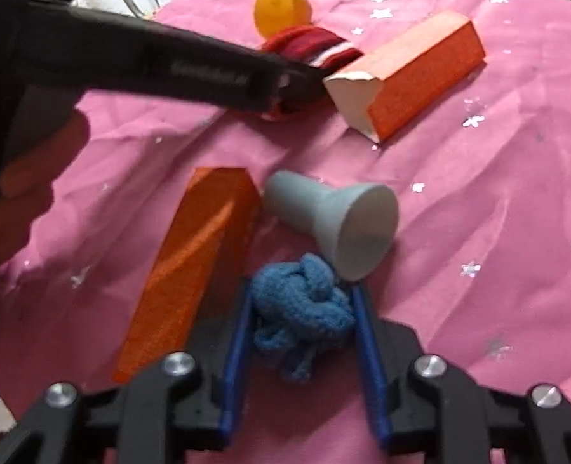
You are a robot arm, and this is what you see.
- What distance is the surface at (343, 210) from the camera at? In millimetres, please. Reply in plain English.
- The camera sees the surface at (343, 210) at a depth of 116 mm.
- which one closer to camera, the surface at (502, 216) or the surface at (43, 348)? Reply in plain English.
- The nearer to the camera, of the surface at (502, 216) and the surface at (43, 348), is the surface at (502, 216).
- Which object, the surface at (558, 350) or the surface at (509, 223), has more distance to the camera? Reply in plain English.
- Between the surface at (509, 223) and the surface at (558, 350), the one that lies farther from the camera is the surface at (509, 223).
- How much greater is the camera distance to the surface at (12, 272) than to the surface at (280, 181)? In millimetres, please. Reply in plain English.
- Subtracting the depth of the surface at (280, 181) from that of the surface at (12, 272) gives 43 mm.
